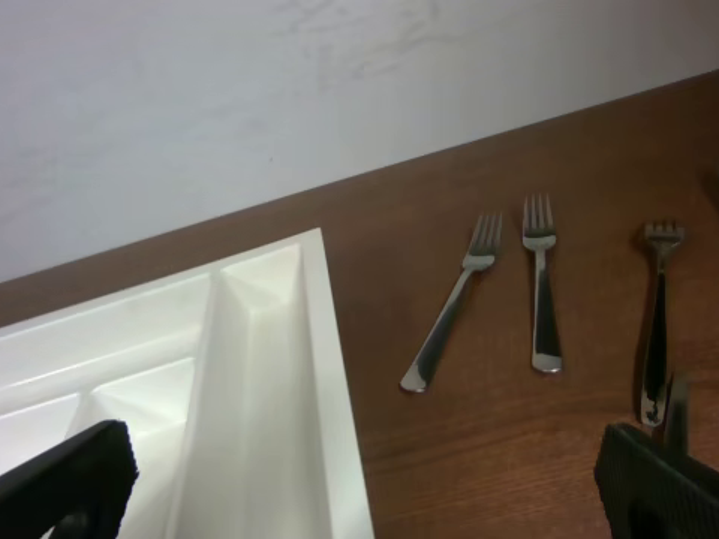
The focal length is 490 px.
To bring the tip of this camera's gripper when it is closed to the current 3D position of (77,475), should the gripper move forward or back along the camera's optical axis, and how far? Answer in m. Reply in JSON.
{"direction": "back", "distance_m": 0.017}

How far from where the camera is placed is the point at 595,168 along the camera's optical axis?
18.81 inches

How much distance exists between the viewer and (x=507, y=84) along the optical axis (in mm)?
579

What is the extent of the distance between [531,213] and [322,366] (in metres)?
0.26

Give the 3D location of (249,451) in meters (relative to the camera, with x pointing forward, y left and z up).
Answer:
(0.305, 0.069, -0.114)

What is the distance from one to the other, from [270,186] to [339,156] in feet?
0.31

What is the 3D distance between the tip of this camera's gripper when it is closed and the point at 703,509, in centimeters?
5.5

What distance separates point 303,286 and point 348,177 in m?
0.28

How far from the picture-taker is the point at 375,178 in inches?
23.47

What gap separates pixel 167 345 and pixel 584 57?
55.9cm

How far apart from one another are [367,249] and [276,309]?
10.6cm

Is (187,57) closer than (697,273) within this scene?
No

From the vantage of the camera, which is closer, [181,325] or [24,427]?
[24,427]

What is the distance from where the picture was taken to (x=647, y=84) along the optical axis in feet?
1.96

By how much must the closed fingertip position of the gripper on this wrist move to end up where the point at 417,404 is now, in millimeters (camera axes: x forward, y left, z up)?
(209, -36, -50)

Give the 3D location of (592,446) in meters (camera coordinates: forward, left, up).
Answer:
(0.253, -0.122, -0.093)

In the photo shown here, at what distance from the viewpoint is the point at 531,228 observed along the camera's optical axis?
1.371 ft

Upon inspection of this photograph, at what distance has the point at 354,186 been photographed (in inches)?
23.29

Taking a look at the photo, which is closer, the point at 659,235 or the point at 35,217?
the point at 659,235

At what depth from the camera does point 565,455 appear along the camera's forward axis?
252 millimetres

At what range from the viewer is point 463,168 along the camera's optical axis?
55.6 cm

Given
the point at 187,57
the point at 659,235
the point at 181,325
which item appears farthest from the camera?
the point at 187,57

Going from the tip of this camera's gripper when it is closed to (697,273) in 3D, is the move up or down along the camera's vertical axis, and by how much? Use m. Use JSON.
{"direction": "up", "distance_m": 0.032}

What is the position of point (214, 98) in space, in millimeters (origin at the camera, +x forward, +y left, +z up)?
(556, 166, 197)

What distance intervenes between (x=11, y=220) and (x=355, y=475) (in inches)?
23.94

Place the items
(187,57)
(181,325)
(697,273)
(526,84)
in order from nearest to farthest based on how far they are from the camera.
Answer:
(697,273)
(181,325)
(187,57)
(526,84)

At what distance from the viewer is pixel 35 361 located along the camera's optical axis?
0.42 meters
